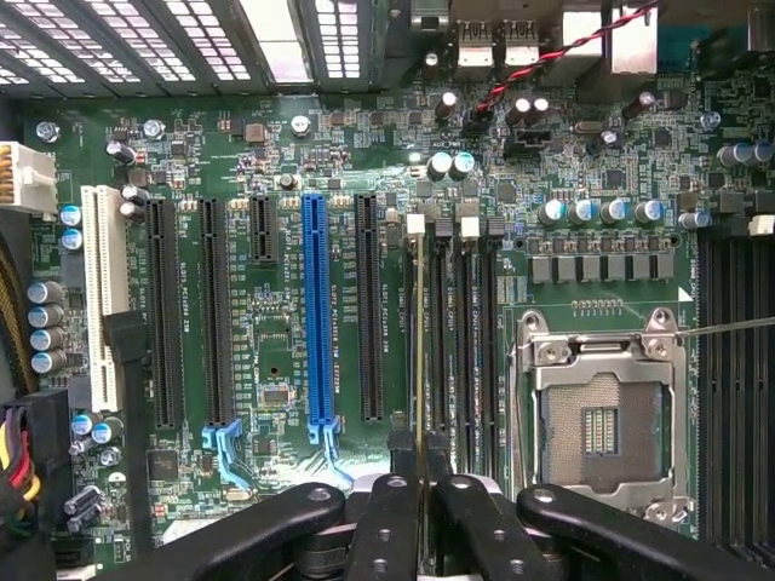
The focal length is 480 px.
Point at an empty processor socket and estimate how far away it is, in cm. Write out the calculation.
Location: (598, 418)
Opposite edges: (509, 420), (685, 417)
Span in pixels = sqrt((685 - 509)^2 + (420 - 417)^2) = 176 px
Physical span ≈ 7.6 cm
Distance from the camera = focal length * physical span / span in pixels = 480 * 7.6 / 176 = 20.7 cm
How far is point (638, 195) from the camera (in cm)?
19.8
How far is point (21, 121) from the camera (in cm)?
18.8
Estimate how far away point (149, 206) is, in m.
0.183
